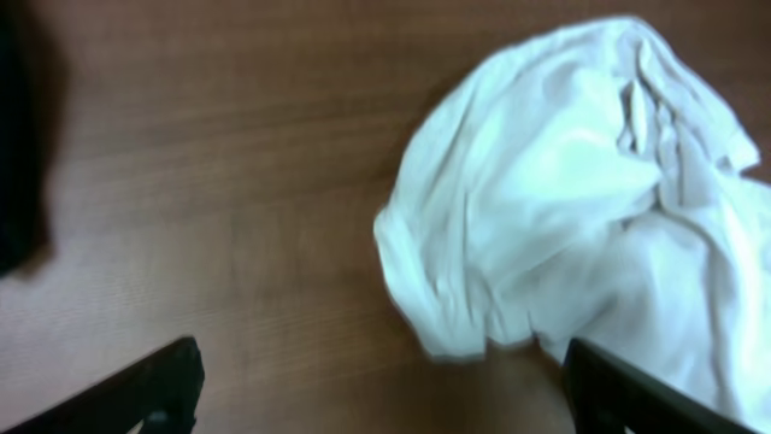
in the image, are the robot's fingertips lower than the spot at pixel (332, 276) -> Yes.
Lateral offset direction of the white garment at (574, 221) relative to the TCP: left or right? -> Right, no doubt.
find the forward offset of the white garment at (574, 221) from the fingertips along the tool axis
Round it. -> 13 cm forward.
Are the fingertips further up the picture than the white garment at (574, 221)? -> No.
